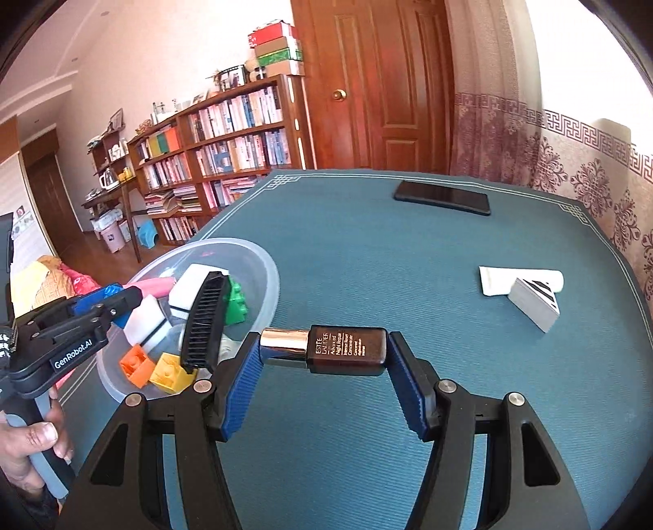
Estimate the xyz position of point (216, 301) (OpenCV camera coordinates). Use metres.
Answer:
(-0.085, 0.023, 0.189)

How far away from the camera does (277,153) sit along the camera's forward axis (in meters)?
1.27

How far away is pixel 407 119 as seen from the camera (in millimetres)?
1052

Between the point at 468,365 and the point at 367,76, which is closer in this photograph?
the point at 468,365

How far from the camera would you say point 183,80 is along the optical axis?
120.4cm

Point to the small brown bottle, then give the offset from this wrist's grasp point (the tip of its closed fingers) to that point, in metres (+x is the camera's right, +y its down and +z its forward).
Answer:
(347, 350), offset (0.010, -0.002, -0.023)

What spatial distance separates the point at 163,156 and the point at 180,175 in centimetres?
23.2

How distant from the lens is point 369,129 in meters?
1.15

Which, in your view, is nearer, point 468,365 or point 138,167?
point 468,365

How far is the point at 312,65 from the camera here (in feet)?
3.29

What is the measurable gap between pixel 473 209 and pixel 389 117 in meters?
1.03

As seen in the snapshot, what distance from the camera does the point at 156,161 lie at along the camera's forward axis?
1543 millimetres

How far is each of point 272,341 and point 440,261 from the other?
22.1 centimetres

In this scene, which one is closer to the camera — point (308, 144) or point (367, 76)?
point (367, 76)

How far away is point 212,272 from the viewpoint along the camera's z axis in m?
0.22

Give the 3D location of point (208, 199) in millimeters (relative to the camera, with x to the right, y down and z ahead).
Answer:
(-806, -516, 1599)

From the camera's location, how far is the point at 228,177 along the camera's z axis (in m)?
1.46

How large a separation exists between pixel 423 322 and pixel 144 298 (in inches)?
11.72
